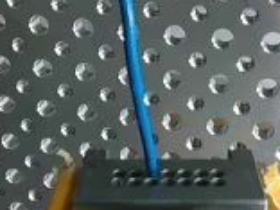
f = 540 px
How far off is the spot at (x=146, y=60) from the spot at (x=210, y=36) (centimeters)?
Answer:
3.0 cm
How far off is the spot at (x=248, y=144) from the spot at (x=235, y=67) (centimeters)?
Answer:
3.7 cm
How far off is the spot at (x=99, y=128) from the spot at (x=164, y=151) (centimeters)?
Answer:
3.2 cm
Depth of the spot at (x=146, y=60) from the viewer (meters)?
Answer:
0.233 m
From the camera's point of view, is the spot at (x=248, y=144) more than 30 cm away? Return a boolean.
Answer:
false
